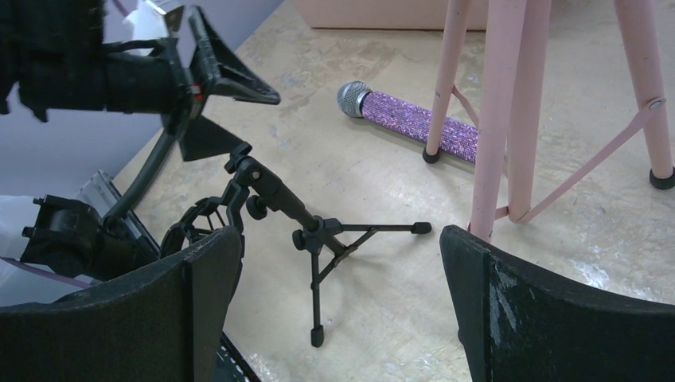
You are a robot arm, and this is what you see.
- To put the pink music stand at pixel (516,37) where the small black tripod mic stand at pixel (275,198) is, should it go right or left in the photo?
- Left
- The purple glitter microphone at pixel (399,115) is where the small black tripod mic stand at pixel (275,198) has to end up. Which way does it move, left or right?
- Right
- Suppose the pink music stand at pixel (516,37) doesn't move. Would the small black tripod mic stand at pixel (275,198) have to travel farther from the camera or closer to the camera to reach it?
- Closer
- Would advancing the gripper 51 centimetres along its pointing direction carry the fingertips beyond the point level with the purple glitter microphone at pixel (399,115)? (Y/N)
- Y
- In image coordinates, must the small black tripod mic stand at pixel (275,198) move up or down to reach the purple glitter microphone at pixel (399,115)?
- Up
